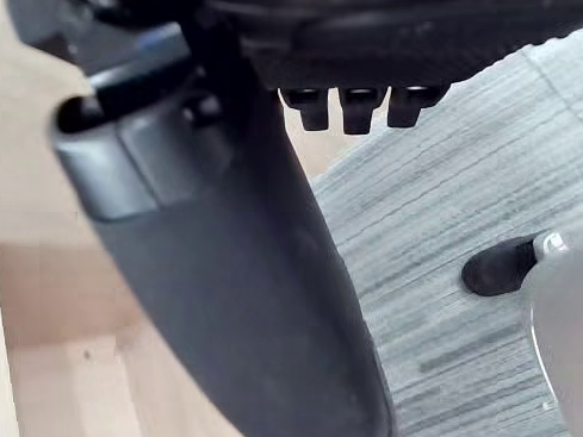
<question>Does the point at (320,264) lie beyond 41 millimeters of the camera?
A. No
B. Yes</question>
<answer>B</answer>
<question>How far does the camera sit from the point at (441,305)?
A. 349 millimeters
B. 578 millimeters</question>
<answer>B</answer>
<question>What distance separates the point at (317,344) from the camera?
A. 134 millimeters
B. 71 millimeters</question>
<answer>B</answer>
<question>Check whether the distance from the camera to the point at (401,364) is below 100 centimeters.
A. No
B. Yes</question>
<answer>B</answer>
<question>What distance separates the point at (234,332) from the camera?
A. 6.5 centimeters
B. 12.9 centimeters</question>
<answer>A</answer>
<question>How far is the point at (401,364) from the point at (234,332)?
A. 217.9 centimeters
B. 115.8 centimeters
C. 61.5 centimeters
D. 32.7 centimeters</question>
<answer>C</answer>
